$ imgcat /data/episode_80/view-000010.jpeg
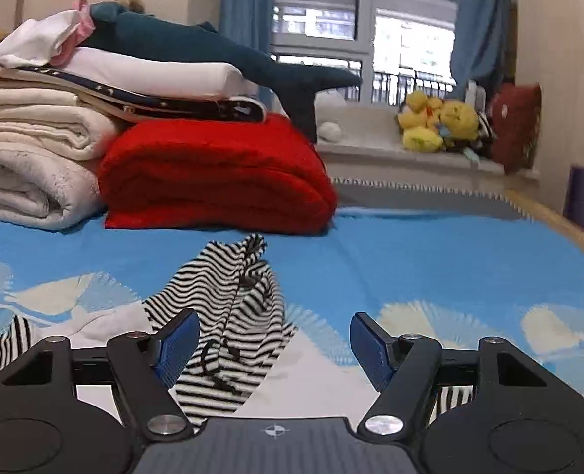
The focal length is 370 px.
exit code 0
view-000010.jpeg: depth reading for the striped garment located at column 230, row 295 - 0.60 m.
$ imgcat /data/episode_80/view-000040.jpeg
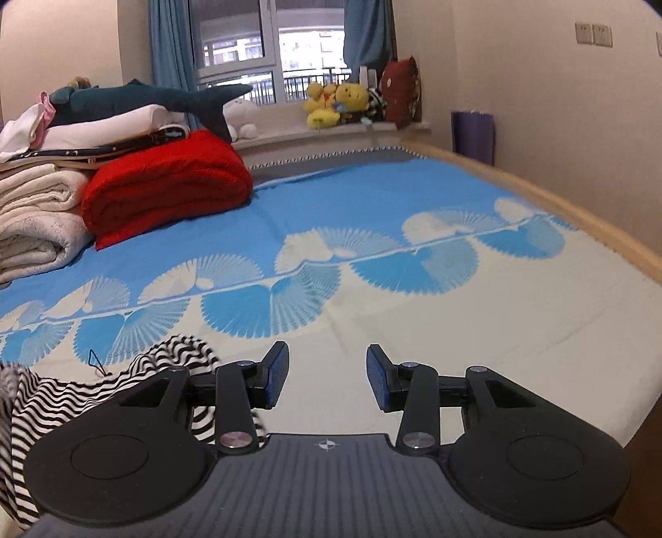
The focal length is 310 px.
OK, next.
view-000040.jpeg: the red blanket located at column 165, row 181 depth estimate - 0.80 m.
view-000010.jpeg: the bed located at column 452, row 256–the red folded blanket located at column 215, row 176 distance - 0.58 m.
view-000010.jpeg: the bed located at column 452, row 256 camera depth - 0.82 m.
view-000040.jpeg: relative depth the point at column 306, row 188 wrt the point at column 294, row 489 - 0.97 m.
